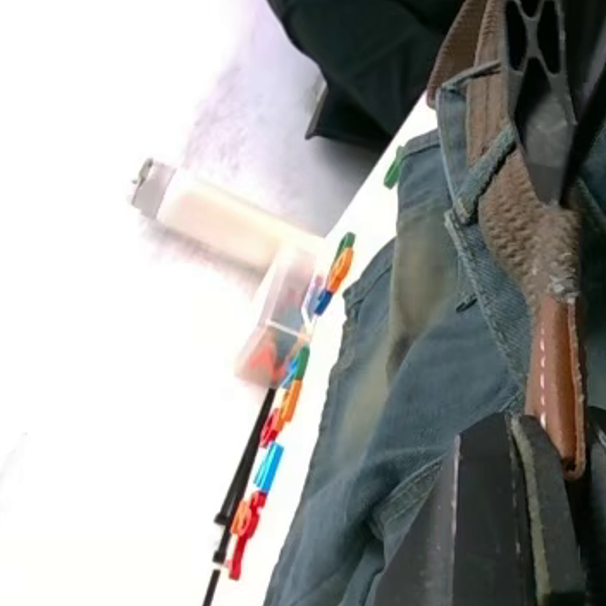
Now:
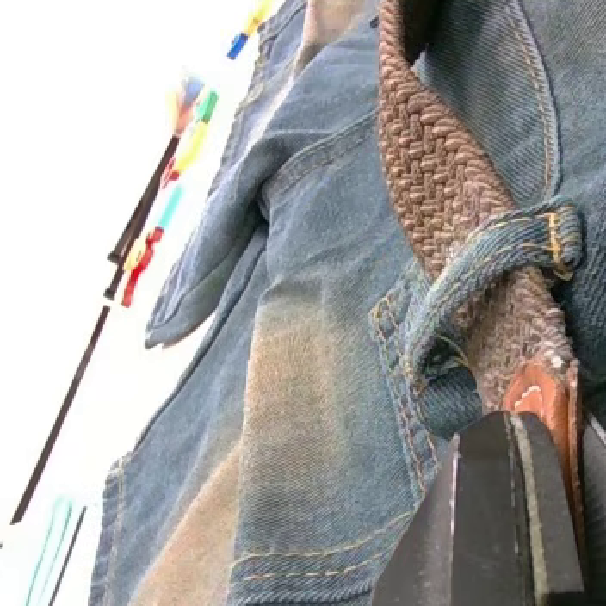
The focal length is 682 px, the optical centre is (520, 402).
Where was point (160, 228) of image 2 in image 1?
[264, 492]
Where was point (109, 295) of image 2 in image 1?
[218, 559]
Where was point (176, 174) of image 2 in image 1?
[275, 433]
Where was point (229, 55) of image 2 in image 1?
[314, 310]
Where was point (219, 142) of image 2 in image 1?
[314, 402]
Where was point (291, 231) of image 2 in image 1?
hidden
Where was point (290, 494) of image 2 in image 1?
out of view
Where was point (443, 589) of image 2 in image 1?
on the gripper
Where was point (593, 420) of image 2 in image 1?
on the gripper
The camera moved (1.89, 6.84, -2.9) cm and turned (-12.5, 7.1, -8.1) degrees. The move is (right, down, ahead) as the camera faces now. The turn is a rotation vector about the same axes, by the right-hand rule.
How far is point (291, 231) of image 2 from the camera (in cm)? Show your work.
In image 1: hidden, so can't triangulate
Estimated depth ~ 27.0 cm
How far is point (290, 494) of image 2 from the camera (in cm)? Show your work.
In image 1: out of view, so can't triangulate
Estimated depth ~ 19.2 cm
